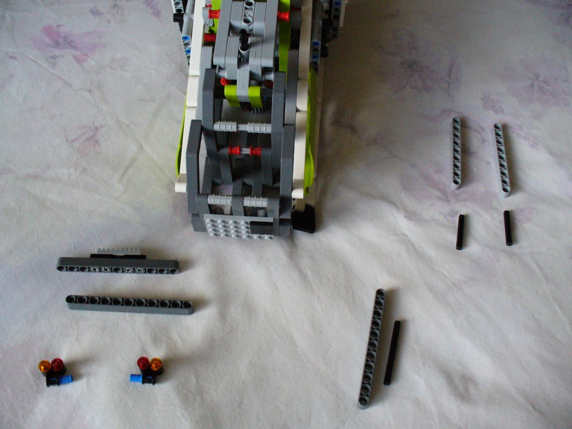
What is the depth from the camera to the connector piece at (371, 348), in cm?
42.6
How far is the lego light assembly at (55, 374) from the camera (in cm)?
38.6
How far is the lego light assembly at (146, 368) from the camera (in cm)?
40.1
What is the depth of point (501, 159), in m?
0.519
